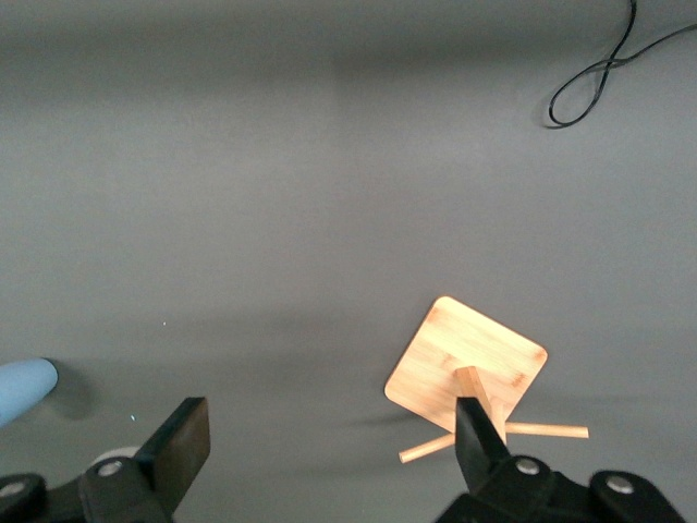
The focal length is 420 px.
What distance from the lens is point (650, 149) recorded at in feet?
1.66

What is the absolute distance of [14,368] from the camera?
58.4 centimetres

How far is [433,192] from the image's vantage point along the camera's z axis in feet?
1.77

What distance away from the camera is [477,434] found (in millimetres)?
123

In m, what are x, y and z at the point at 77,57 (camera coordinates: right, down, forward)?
(-0.366, -0.276, 0.559)

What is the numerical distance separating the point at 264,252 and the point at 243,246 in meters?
0.03

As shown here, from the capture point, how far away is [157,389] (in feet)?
2.03

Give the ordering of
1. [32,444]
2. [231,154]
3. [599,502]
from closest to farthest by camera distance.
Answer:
[599,502] < [231,154] < [32,444]

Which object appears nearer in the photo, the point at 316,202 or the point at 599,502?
the point at 599,502

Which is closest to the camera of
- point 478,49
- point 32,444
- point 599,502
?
point 599,502

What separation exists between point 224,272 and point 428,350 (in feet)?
0.97

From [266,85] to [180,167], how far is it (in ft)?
0.52

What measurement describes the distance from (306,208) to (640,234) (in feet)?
1.39

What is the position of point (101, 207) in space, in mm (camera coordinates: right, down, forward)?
(-350, -78, 587)

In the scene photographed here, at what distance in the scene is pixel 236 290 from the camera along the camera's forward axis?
58.5 centimetres

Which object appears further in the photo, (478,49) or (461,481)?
(461,481)

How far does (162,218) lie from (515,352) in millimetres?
508

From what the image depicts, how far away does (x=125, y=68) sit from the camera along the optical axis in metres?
0.56

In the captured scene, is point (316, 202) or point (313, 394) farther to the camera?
point (313, 394)

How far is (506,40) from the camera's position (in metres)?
0.50

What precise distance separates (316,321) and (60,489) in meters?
0.47

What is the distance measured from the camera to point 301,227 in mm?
563

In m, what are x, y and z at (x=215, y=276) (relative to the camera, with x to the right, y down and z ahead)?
(-0.189, 0.018, 0.585)
